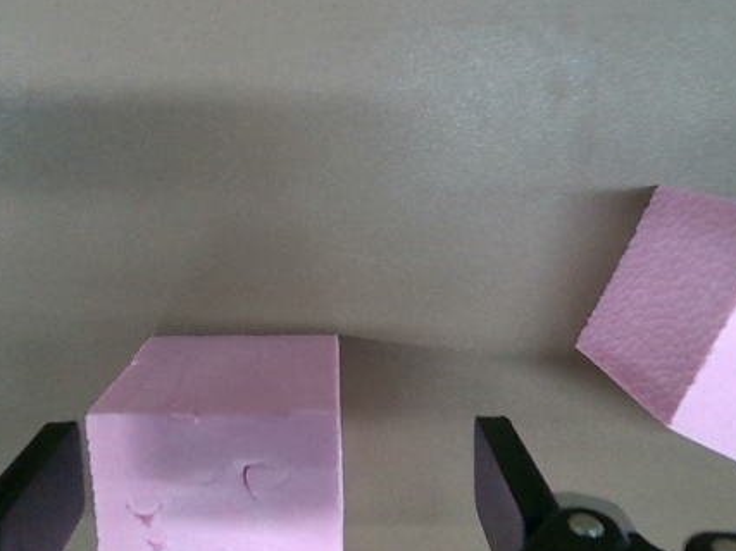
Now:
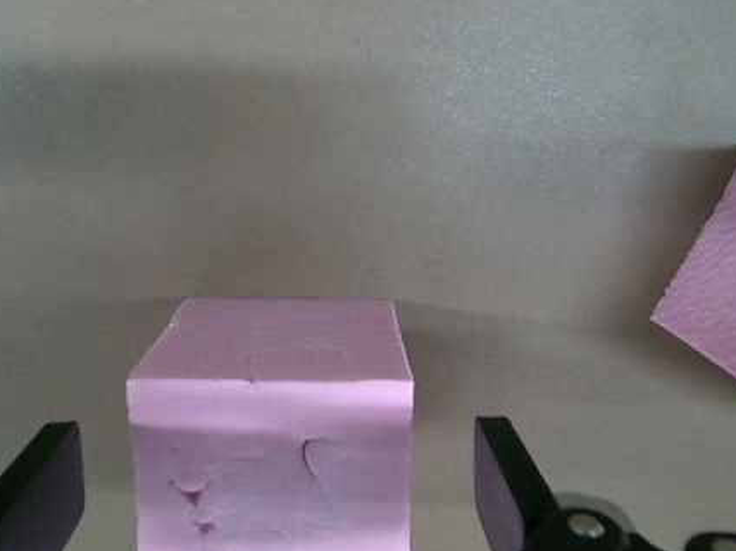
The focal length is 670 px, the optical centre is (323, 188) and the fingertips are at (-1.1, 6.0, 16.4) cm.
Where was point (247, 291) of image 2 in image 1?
[208, 322]
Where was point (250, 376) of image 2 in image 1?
[197, 409]
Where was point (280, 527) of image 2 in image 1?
[225, 546]
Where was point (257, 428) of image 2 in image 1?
[202, 457]
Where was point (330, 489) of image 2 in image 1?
[269, 510]
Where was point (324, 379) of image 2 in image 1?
[263, 412]
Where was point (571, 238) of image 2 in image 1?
[499, 275]
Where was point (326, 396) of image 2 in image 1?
[264, 427]
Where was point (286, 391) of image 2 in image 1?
[228, 423]
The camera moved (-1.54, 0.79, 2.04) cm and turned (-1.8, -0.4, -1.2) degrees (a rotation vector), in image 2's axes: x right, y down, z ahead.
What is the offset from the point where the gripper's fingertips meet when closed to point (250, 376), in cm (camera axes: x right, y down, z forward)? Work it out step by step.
Match in image 1: (197, 409)
Lens distortion: small
Without the rotation = (197, 409) rotated by (1.8, 0.4, 1.2) degrees = (199, 383)
Disparity in x = 199 - 250 = -51 px
Pixels from centre = 199 - 323 = -124 px
Depth = (focal length * move right - pixels from centre * move ahead) / disparity = (670 * (-1.54) - (-124) * 2.04) / (-51) = (-1031.8 - (-252.96)) / (-51) = -778.84 / (-51) = 15.3 cm
Right of the camera = (x - centre x) * depth / focal length = (250 - 323) * 15.3 / 670 = -1.7 cm
Down from the camera = (y - centre y) * depth / focal length = (376 - 188) * 15.3 / 670 = 4.3 cm
Offset = (right, down, depth) - fingertips = (-1.7, 4.3, 15.3) - (-1.1, 6.0, 16.4) = (-0.6, -1.7, -1.1) cm
Between the fingers? no
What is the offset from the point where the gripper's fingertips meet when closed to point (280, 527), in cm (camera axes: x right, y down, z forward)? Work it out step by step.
Match in image 1: (225, 546)
Lens distortion: small
Without the rotation = (225, 546) rotated by (1.8, 0.4, 1.2) degrees = (224, 517)
Disparity in x = 224 - 280 = -56 px
Pixels from centre = 224 - 323 = -99 px
Depth = (focal length * move right - pixels from centre * move ahead) / disparity = (670 * (-1.54) - (-99) * 2.04) / (-56) = (-1031.8 - (-201.96)) / (-56) = -829.84 / (-56) = 14.8 cm
Right of the camera = (x - centre x) * depth / focal length = (280 - 323) * 14.8 / 670 = -0.9 cm
Down from the camera = (y - centre y) * depth / focal length = (527 - 188) * 14.8 / 670 = 7.5 cm
Offset = (right, down, depth) - fingertips = (-0.9, 7.5, 14.8) - (-1.1, 6.0, 16.4) = (0.2, 1.5, -1.6) cm
Between the fingers? maybe
